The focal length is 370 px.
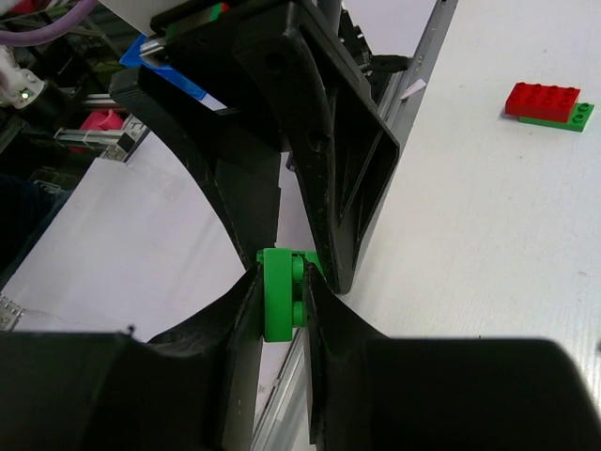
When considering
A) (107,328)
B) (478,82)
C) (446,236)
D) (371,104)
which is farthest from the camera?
(107,328)

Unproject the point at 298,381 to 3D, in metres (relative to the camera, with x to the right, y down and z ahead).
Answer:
(-0.003, 0.159, 0.389)

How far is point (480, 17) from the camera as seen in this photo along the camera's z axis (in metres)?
0.539

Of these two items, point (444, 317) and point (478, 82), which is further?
point (478, 82)

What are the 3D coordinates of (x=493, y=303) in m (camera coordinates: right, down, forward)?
(0.183, 0.068, 0.346)

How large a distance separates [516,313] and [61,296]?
66.4cm

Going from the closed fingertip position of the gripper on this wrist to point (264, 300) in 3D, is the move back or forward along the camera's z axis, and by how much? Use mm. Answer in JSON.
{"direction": "back", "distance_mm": 26}

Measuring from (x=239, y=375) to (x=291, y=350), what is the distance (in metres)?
0.340

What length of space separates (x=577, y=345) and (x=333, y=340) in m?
0.329

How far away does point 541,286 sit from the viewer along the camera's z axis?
1.104ft

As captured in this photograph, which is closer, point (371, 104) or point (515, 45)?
point (371, 104)

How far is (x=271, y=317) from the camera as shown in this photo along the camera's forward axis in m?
0.123

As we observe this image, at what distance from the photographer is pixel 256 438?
37.7cm

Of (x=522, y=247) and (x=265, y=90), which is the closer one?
(x=265, y=90)

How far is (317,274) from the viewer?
0.424 ft

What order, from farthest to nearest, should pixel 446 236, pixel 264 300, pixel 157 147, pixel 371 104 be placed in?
pixel 157 147
pixel 446 236
pixel 371 104
pixel 264 300

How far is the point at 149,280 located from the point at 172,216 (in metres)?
0.111

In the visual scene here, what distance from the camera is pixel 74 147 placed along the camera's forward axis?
2.840 ft

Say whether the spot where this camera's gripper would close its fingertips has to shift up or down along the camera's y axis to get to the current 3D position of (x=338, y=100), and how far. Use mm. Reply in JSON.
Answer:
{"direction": "up", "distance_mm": 70}

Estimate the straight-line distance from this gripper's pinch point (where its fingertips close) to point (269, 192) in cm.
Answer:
7.6

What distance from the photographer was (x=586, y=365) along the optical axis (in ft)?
0.969

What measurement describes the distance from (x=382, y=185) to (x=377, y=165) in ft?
0.033

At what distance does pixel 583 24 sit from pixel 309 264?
546 millimetres

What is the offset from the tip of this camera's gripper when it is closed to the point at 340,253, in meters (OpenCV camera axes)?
(0.024, -0.006, 0.020)

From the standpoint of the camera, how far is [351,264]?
0.183m

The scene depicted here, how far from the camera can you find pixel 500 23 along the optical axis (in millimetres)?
517

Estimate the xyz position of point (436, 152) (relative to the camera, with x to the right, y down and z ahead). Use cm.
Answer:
(16.8, -9.7, 45.5)
